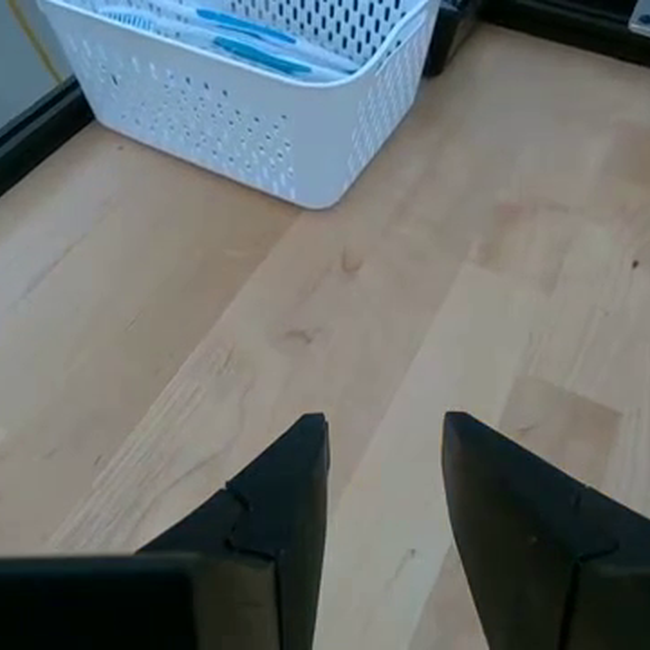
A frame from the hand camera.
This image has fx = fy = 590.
Along the approach vector, what's the offset from the TCP to the basket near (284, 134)? Tell me briefly.
=> Approx. 20.0 cm.
Homework: in the wrist camera image, how far above or below the gripper axis is the basket? Tell me briefly.
=> 4.8 cm up relative to the gripper axis.
How far forward until the jaws are level with the toothbrush near (300, 47)? Tell me briefly.
=> Something like 29.5 cm.
